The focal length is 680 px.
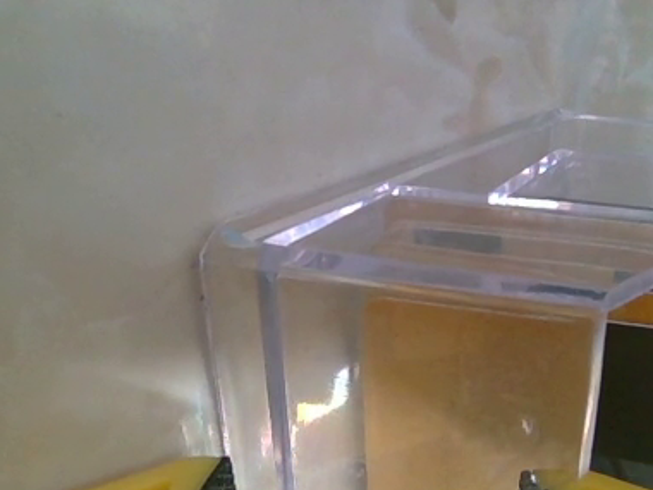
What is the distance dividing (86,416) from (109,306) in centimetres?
1.4

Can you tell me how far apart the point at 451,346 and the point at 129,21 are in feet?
0.194

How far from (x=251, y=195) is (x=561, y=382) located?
4.9 cm

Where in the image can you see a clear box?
(416, 275)

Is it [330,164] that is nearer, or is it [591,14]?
[330,164]

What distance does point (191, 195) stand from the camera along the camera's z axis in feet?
0.278

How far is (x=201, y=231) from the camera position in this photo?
8.7cm

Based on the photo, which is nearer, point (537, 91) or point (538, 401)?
point (538, 401)

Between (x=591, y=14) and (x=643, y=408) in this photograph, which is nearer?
(x=643, y=408)

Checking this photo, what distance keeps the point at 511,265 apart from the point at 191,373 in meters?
0.047

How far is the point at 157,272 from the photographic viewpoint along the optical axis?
8.4 cm

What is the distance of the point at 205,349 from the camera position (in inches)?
3.63

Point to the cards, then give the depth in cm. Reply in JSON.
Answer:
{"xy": [476, 398], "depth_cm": 9.7}

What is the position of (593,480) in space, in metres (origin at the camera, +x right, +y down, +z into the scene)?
(0.033, 0.029, 0.080)

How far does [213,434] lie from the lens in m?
0.097

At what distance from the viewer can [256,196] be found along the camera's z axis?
0.304ft

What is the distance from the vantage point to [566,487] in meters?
0.079

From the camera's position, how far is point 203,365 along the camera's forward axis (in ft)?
0.304

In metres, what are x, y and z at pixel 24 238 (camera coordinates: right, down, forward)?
(-0.031, -0.001, 0.072)
